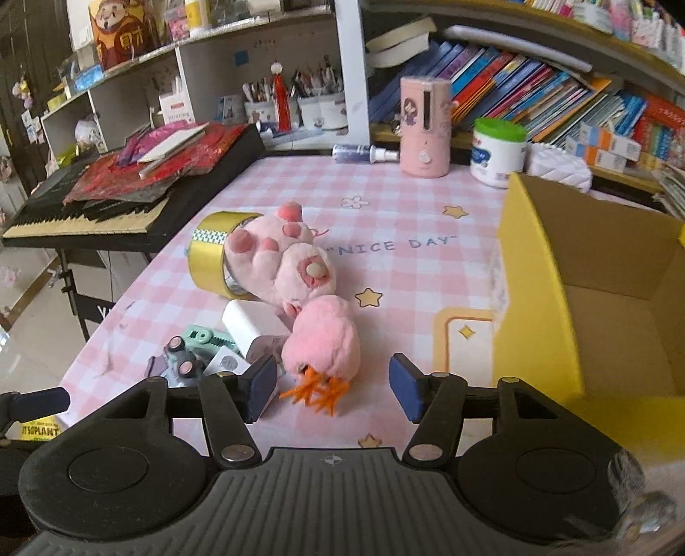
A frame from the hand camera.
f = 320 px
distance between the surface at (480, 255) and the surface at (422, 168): 8.5 inches
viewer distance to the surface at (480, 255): 13.5 inches
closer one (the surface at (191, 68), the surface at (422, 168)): the surface at (422, 168)
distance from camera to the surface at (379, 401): 9.1 inches
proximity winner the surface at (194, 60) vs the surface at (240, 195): the surface at (240, 195)
